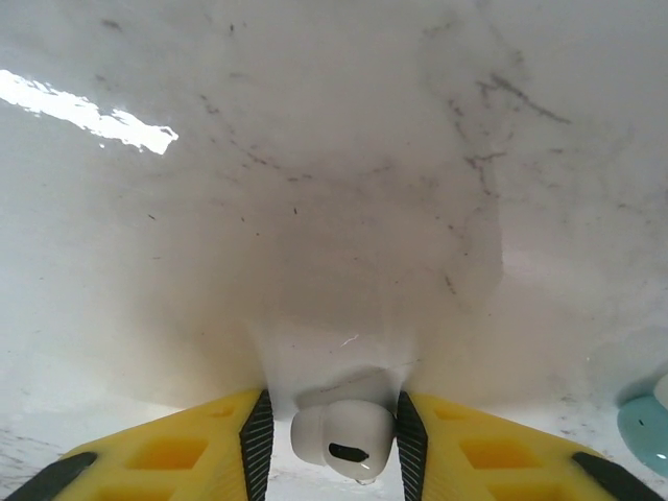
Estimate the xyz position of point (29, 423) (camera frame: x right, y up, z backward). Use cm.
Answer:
(-7.2, -4.1, -9.5)

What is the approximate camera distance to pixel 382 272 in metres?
0.067

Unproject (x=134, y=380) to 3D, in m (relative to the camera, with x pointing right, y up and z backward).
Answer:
(-0.042, -0.027, -0.085)

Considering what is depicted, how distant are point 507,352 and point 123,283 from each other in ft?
0.238

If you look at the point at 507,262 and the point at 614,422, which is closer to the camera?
the point at 507,262

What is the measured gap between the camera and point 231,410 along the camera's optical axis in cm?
7.9

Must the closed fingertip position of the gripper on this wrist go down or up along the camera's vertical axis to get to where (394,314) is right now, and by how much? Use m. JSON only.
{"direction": "up", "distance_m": 0.024}

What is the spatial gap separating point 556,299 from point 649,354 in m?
0.029

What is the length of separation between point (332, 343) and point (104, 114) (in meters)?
0.053

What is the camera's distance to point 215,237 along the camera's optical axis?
0.062 m

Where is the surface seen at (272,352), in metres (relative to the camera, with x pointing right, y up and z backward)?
(-0.012, -0.020, -0.080)

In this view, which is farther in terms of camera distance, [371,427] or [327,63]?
[371,427]

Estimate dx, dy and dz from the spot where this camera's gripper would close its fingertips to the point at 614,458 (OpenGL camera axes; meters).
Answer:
(0.074, -0.021, -0.016)

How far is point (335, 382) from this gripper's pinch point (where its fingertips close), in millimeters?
11

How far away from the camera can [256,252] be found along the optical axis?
2.53 inches

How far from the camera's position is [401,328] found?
0.076 metres

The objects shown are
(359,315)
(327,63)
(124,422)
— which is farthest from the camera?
(124,422)

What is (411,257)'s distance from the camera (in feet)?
0.214

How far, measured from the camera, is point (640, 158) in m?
0.055

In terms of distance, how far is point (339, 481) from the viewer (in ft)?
0.381

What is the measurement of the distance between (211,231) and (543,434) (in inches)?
2.54

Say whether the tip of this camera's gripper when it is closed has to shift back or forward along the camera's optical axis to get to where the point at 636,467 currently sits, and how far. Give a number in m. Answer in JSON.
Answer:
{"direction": "forward", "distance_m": 0.019}

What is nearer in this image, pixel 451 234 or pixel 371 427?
pixel 451 234

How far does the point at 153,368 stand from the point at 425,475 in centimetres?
5.6

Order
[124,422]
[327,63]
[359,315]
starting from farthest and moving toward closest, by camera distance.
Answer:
[124,422]
[359,315]
[327,63]

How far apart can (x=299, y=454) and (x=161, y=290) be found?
0.047 m

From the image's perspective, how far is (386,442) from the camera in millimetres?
85
